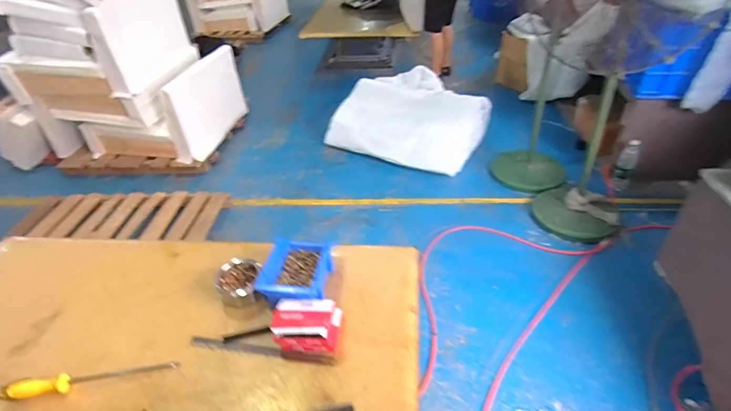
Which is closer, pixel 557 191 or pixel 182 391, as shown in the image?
pixel 182 391

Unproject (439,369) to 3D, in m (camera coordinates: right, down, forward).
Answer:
(0.299, 0.659, 1.668)

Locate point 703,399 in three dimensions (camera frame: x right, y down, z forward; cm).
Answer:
(122.1, 70.0, 149.8)

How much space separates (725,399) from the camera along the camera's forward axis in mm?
1407

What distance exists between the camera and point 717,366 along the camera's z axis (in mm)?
1490

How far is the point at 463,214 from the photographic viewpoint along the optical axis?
7.472 feet

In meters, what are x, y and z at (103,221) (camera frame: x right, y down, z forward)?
(-1.497, 0.092, 2.367)

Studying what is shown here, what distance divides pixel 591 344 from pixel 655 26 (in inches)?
51.32

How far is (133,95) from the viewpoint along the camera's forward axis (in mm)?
2539

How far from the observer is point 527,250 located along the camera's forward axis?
208.0 centimetres

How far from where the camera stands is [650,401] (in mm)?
1502

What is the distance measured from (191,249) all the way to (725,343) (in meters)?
1.80

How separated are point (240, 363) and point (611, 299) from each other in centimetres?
169.3

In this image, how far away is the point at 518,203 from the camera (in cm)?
228.7

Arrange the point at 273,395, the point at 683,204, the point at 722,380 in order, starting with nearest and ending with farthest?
1. the point at 273,395
2. the point at 722,380
3. the point at 683,204

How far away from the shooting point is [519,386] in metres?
1.60

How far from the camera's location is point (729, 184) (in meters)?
1.57

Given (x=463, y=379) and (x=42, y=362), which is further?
(x=463, y=379)

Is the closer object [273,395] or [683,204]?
[273,395]

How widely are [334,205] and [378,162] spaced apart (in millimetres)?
515

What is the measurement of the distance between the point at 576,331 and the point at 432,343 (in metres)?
0.60

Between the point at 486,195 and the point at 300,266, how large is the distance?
1870 mm

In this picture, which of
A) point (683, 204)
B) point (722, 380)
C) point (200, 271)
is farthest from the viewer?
point (683, 204)
